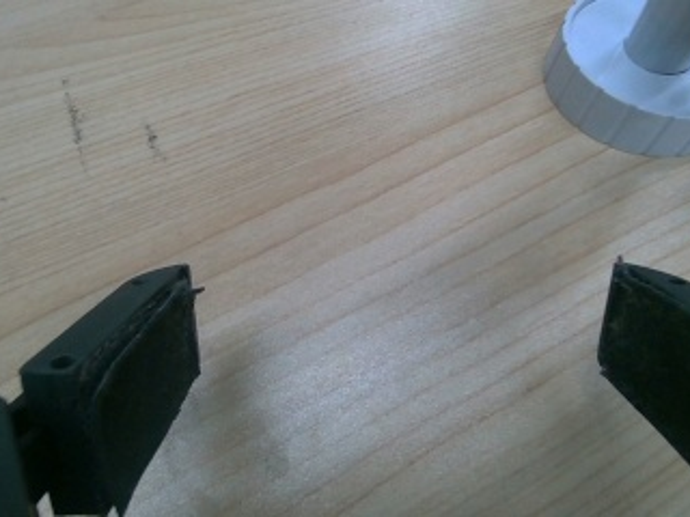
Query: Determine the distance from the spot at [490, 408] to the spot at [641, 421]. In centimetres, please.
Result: The real-world distance between the spot at [490, 408] and the spot at [641, 421] is approximately 3.3 cm.
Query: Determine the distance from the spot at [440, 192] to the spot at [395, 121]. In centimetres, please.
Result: The real-world distance between the spot at [440, 192] and the spot at [395, 121] is approximately 2.8 cm.
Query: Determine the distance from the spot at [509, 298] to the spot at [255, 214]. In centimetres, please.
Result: The real-world distance between the spot at [509, 298] and the spot at [255, 214] is approximately 7.0 cm.
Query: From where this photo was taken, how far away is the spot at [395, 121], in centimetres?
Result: The distance from the camera to the spot at [395, 121] is 14.2 cm.
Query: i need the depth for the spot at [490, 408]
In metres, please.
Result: The distance between the lens and the spot at [490, 408] is 0.105 m.
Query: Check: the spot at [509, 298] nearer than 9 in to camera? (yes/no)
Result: Yes
